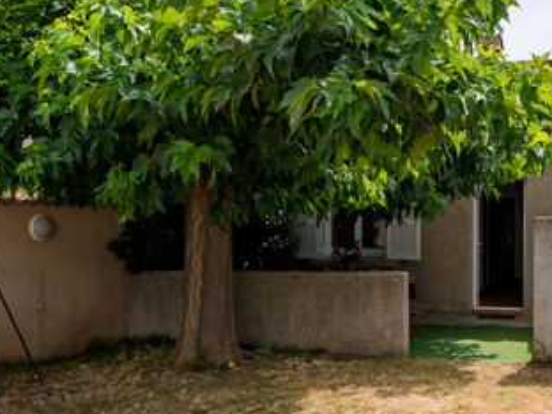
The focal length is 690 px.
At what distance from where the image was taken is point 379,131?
7591 mm

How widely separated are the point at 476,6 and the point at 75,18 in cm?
637

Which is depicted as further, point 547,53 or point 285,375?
point 285,375

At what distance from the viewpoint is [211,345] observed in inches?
598

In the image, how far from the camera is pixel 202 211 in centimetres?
1500

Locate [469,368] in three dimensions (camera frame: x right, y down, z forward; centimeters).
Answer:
(403, 339, 1380)

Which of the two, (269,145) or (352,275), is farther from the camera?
(352,275)

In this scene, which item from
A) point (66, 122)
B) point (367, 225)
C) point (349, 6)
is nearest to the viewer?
point (349, 6)

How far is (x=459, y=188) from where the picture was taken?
16.4 m

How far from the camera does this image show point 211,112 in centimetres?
1050

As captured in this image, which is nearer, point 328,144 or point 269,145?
point 328,144

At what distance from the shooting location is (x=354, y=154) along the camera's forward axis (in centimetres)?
821

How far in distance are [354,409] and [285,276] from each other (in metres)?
5.86

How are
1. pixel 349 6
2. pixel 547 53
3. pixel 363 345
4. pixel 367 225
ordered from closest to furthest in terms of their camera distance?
1. pixel 349 6
2. pixel 547 53
3. pixel 363 345
4. pixel 367 225

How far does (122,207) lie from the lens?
12.6m

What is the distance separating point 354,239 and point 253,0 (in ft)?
53.6

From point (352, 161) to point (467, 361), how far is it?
7.82 metres

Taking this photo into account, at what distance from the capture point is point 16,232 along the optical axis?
1620 cm

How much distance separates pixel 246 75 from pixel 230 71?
224 millimetres

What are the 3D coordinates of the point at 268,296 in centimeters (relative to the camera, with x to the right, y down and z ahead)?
(-14, 216, 1690)

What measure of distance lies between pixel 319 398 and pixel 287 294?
481 cm

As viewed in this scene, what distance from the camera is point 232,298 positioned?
1614cm

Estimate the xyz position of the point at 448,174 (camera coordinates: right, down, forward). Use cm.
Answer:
(407, -79, 1590)
